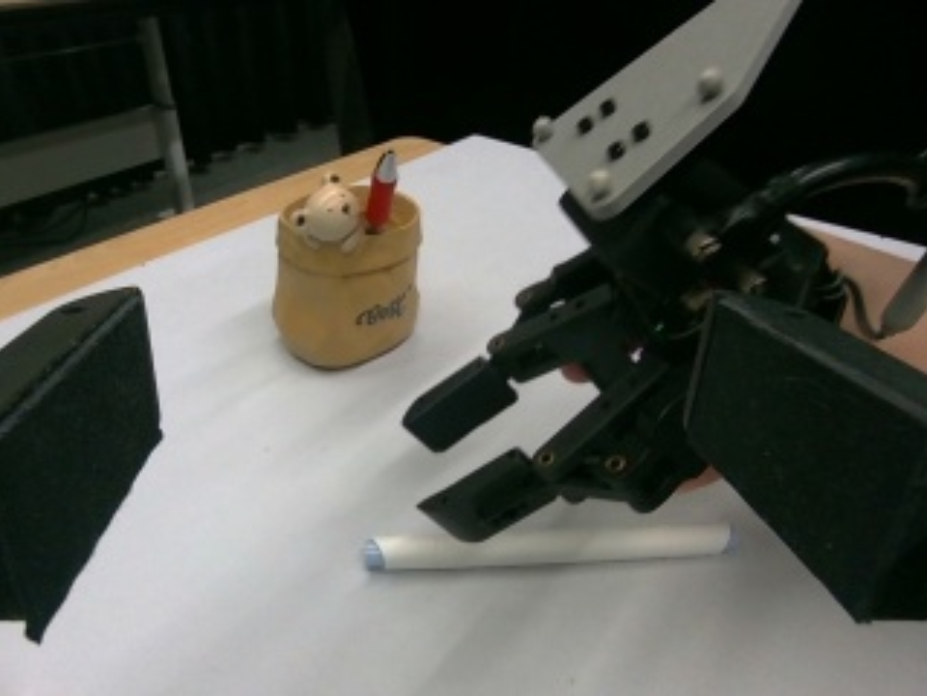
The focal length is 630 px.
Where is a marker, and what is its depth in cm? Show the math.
Location: (548, 546)
Opposite edges: (363, 555), (733, 540)
Apparent size = sqrt((733 - 363)^2 + (555 - 540)^2) = 370 px
Physical size ≈ 14.5 cm
Distance from the camera = focal length * physical size / apparent size = 630 * 14.5 / 370 = 24.7 cm
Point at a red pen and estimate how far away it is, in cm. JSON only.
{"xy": [386, 169], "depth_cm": 26.7}
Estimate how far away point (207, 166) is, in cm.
247.6
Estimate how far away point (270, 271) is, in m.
0.446
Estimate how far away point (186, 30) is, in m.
2.200
